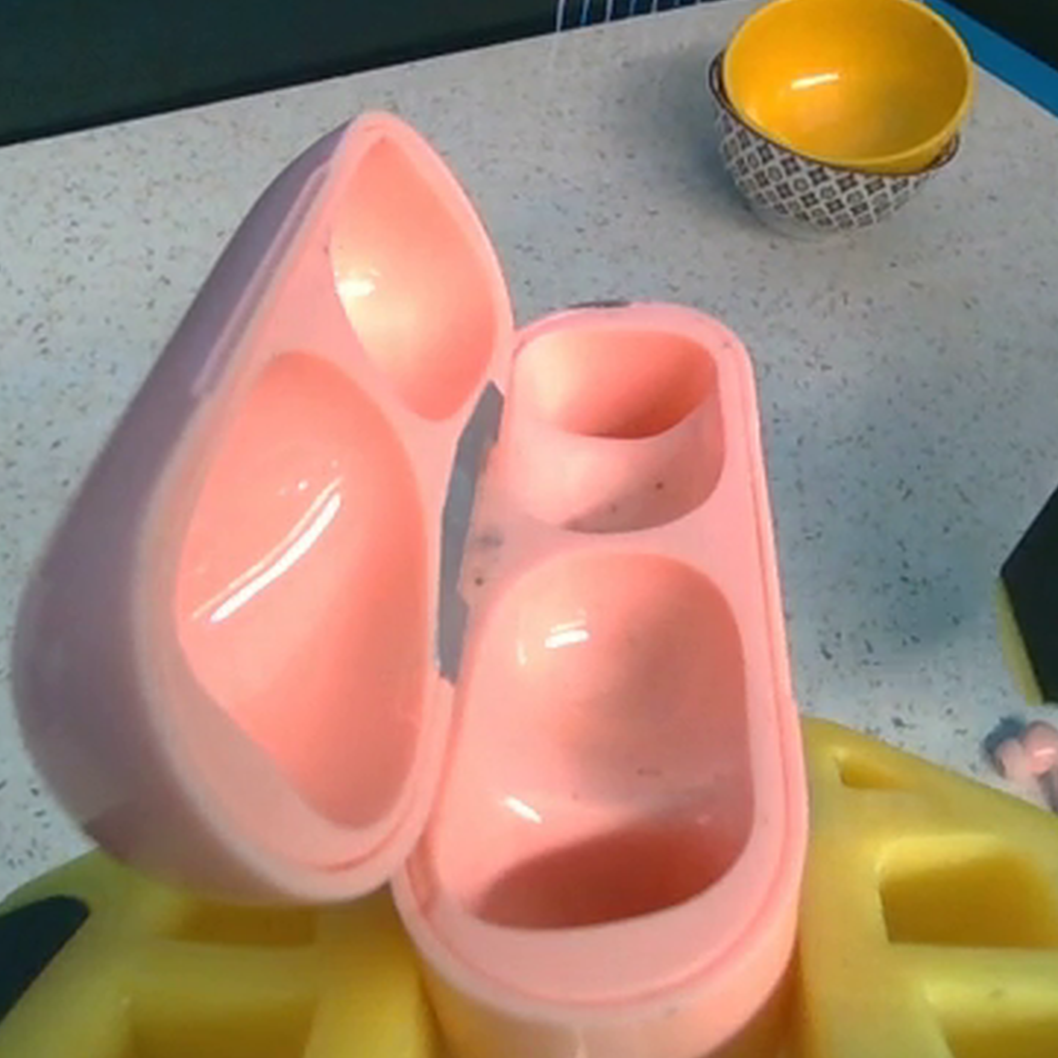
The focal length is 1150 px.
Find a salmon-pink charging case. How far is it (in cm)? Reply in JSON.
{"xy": [405, 593], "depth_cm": 6.8}
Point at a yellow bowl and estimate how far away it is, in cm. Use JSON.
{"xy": [854, 74], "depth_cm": 55.2}
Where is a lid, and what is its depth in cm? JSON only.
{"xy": [235, 646], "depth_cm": 5.7}
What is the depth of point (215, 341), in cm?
6.2
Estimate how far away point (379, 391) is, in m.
0.072
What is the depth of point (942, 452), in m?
0.460
